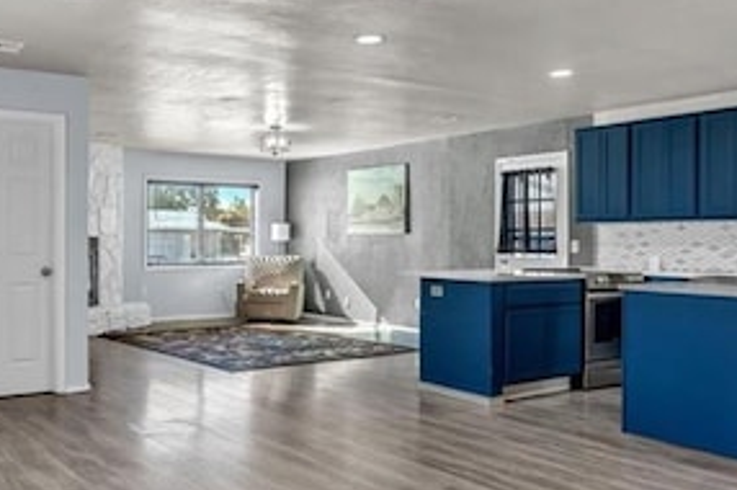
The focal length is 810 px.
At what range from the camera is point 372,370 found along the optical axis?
7.61 m

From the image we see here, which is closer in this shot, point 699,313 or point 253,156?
point 699,313

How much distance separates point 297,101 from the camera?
24.4 ft

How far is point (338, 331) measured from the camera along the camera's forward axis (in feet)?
34.9

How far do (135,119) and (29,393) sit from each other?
11.1 ft

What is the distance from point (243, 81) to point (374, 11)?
2181 mm

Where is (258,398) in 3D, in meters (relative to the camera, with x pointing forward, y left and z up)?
(6.15, 0.85, -1.18)

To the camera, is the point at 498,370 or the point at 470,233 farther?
the point at 470,233

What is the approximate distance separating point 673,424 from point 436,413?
1.55 metres

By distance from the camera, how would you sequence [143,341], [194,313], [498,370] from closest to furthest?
[498,370]
[143,341]
[194,313]

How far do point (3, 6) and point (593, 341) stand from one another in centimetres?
499

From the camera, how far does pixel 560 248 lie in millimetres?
8699

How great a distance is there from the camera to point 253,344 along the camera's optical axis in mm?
9234

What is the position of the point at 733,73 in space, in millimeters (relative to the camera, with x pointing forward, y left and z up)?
(6301, -2687, 1266)

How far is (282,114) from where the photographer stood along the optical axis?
8.19 meters

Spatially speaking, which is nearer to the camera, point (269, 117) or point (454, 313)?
point (454, 313)

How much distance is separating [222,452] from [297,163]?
27.9 ft

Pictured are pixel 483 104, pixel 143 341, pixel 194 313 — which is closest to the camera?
pixel 483 104

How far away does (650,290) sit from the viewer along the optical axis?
16.7 ft

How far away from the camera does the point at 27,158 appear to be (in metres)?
5.98

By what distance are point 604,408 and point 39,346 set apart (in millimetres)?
4253

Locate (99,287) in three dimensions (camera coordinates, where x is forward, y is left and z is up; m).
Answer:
(10.43, 3.55, -0.56)

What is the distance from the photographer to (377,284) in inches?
444
